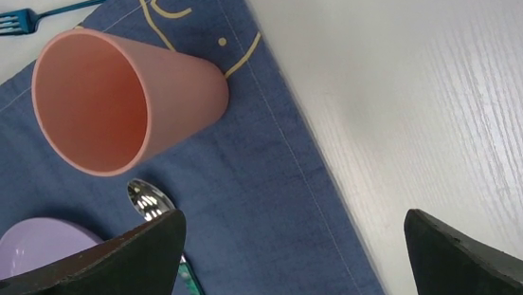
If the camera rolled a full turn around its lens axis, which side of the image would the cup be on, left or right? Answer: left
Is the cup lost if only the right half of the frame is kept? Answer: yes
